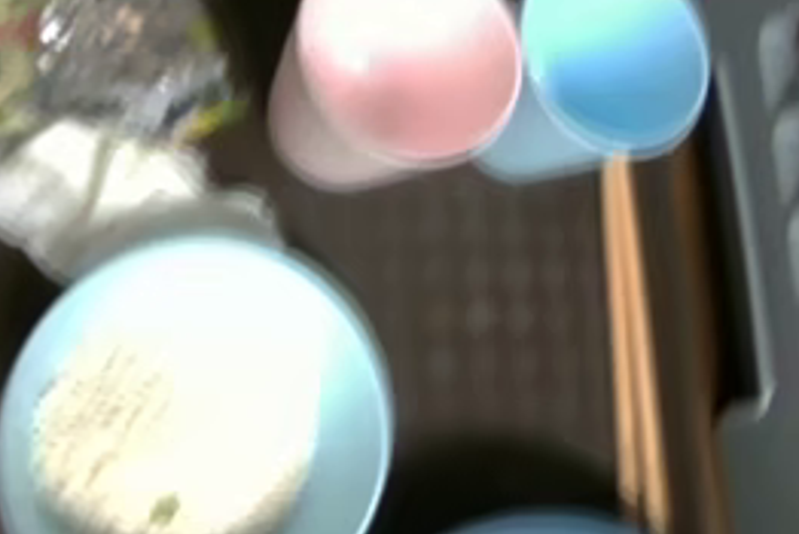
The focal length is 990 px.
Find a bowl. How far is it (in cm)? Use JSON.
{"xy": [196, 288], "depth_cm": 32.2}
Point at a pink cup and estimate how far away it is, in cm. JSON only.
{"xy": [391, 102], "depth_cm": 34.5}
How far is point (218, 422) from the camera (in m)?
0.33
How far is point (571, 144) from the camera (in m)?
0.34
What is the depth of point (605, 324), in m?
0.41
